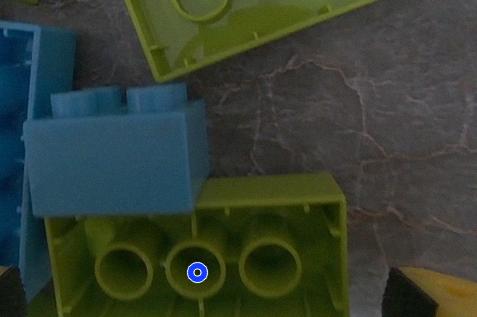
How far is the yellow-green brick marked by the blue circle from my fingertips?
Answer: 0.9cm
